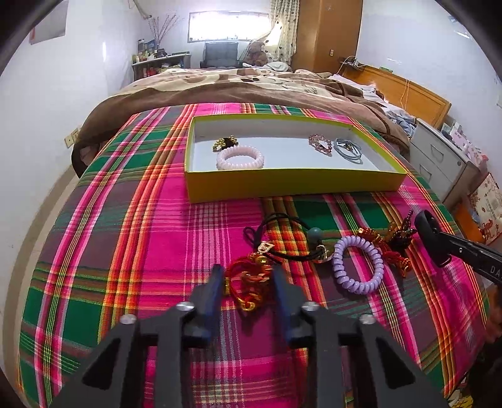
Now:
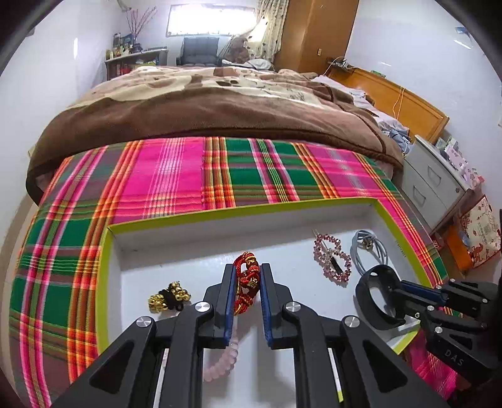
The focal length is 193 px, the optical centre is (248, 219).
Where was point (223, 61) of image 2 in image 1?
[243, 64]
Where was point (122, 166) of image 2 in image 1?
[186, 112]
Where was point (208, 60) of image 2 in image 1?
[229, 63]
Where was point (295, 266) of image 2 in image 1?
[296, 144]
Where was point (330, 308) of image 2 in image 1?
[320, 161]
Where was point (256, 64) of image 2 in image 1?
[274, 66]
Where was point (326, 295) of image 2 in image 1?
[317, 157]
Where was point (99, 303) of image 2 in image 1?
[188, 133]
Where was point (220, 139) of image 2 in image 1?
[250, 103]
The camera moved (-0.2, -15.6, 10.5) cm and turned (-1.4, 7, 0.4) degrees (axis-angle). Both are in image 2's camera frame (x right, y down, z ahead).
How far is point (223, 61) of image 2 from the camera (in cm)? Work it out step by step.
In image 1: (243, 64)
Lens distortion: too large to triangulate
Depth by eye ≈ 172.7 cm
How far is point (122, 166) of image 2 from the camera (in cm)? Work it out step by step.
In image 1: (186, 112)
Lens distortion: too large to triangulate
Depth by eye ≈ 21.1 cm
